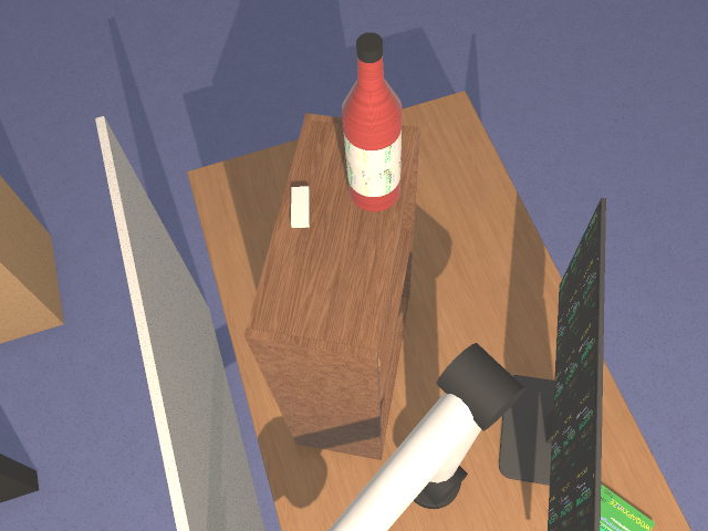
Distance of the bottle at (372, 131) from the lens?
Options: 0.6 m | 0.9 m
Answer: 0.9 m
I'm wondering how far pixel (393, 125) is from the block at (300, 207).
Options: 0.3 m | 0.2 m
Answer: 0.2 m
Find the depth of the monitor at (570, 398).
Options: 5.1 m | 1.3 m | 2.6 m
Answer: 1.3 m
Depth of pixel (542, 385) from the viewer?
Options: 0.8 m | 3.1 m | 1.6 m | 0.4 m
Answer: 1.6 m
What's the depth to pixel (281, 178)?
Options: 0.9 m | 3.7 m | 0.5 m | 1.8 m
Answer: 1.8 m
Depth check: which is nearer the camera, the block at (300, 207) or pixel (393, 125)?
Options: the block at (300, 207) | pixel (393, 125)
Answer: pixel (393, 125)
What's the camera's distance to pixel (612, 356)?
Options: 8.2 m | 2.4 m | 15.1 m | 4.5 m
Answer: 2.4 m
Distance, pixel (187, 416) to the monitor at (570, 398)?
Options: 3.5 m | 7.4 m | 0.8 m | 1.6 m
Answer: 0.8 m
